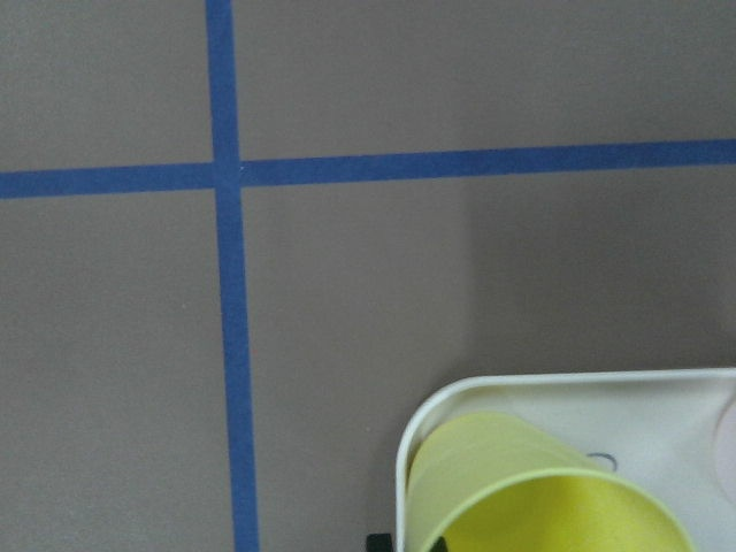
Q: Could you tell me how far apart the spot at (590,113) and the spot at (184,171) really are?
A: Estimated: 15.8 cm.
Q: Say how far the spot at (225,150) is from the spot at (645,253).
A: That's roughly 16.9 cm.
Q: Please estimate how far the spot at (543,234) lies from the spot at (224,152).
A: Approximately 12.8 cm.
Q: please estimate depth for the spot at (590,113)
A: Estimated at 20.8 cm.
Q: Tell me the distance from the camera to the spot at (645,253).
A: About 21.2 cm from the camera.
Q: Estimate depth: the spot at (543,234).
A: Roughly 21.0 cm from the viewpoint.
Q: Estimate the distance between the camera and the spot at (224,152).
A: 20.5 cm or so.
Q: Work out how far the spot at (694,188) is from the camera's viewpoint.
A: It's roughly 21.1 cm from the lens.
